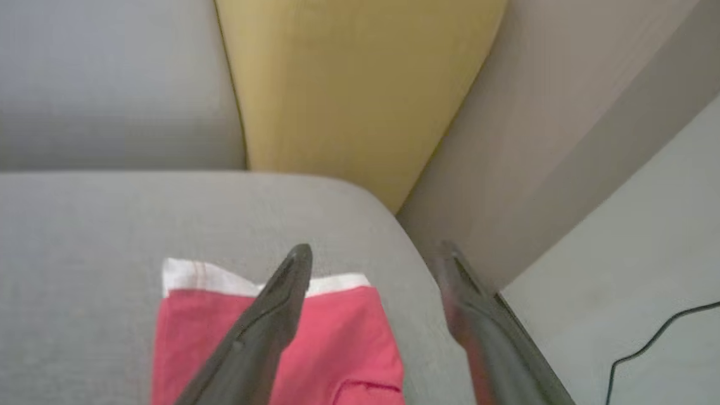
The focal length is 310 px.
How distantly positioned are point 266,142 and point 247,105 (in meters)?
0.08

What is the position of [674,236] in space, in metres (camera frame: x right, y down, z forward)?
(0.467, 0.050, 0.433)

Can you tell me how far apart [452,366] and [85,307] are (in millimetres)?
269

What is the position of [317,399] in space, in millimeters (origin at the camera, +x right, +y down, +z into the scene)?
(-28, 131, 198)

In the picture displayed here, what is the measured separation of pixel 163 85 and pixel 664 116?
68.1 cm

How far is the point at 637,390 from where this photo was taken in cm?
46.6

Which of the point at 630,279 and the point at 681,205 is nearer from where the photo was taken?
the point at 681,205

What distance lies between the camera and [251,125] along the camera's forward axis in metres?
0.51

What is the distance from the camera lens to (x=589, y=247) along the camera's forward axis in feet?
1.77

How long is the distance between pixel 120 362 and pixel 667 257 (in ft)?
2.17

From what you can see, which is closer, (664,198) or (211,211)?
(211,211)

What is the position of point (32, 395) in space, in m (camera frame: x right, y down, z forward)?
(-0.174, 0.102, 0.152)

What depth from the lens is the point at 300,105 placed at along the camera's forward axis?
0.43 metres

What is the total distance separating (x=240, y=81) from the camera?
1.759 feet

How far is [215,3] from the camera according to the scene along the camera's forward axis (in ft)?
2.43

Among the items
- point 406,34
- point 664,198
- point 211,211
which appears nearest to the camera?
point 211,211

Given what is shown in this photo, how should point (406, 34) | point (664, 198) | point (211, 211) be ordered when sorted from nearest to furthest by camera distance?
point (211, 211) → point (406, 34) → point (664, 198)

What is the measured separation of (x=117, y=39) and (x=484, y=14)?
53.8 centimetres

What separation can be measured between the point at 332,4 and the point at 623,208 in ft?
1.76

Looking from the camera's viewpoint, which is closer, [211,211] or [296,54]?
[211,211]

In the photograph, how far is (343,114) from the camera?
0.44m

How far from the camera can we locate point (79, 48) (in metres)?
0.45

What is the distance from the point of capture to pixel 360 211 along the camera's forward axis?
1.201 feet
